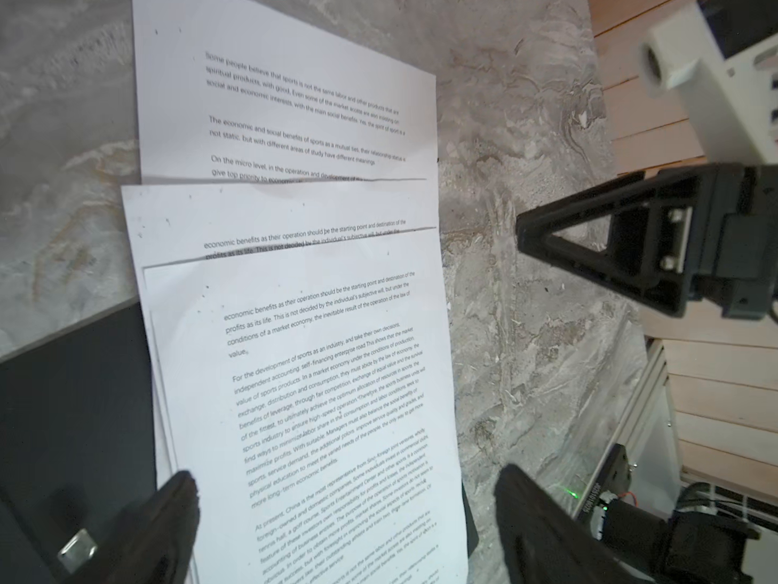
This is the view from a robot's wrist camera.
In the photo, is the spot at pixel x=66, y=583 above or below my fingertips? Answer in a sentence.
The spot at pixel x=66, y=583 appears below the fingertips in the photo.

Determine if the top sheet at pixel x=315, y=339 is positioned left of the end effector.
Yes.

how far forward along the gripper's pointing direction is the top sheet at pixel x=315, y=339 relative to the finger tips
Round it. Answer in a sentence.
The approach depth from the fingertips to the top sheet at pixel x=315, y=339 is about 5 in.

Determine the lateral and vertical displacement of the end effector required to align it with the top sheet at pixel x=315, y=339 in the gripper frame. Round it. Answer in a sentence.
To line the gripper up with the top sheet at pixel x=315, y=339 in its own frame, it should move 1 in to the left and 2 in down.

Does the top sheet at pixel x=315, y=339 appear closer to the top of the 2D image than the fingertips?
Yes.

